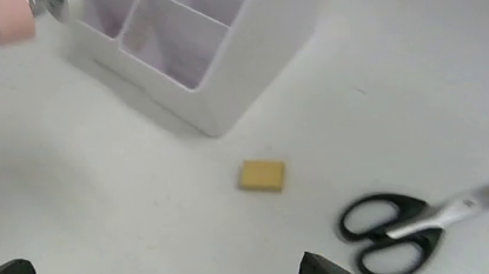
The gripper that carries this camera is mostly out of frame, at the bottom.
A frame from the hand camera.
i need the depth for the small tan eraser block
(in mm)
363

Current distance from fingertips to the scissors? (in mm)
242

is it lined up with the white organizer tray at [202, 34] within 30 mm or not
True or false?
false

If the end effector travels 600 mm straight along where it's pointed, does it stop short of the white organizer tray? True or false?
false

